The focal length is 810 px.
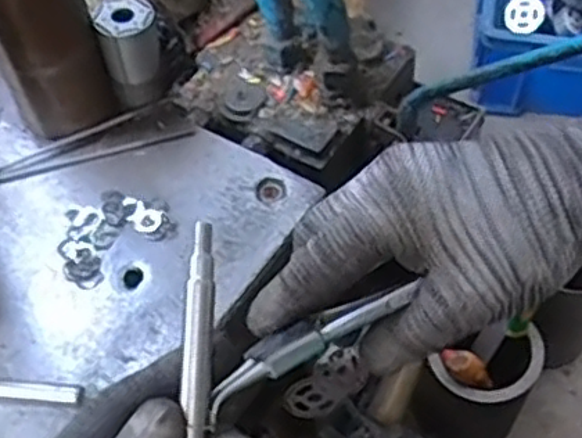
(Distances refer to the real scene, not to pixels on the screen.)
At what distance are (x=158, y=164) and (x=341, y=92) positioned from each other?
0.20 m

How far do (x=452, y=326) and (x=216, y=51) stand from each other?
480 mm

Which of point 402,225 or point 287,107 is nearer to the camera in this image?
point 402,225

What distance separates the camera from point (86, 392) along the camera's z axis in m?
0.44

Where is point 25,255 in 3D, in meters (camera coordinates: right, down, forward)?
(-0.161, 0.023, 0.505)

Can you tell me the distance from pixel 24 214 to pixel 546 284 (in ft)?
1.12

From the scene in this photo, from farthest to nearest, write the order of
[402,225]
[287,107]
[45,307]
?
[287,107] > [45,307] > [402,225]

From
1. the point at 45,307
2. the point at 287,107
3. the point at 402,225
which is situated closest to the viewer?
the point at 402,225

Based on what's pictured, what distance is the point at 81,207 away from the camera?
0.52 metres

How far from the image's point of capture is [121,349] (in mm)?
461

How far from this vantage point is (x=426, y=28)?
1309 mm

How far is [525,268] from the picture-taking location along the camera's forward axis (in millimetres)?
311

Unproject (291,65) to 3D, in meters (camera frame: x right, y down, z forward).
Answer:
(0.002, -0.130, 0.702)

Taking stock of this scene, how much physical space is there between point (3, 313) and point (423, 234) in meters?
0.28

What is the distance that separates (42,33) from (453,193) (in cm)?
29.5

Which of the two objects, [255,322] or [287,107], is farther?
[287,107]

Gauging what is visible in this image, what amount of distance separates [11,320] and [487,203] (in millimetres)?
299

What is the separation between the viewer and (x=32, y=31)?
1.620 ft

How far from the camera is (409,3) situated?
1.31m

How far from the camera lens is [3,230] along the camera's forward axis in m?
0.52

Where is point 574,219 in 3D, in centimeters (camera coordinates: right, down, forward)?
(11.2, 0.0, 31.1)

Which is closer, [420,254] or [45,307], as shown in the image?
[420,254]

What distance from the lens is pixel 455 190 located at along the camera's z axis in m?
0.32
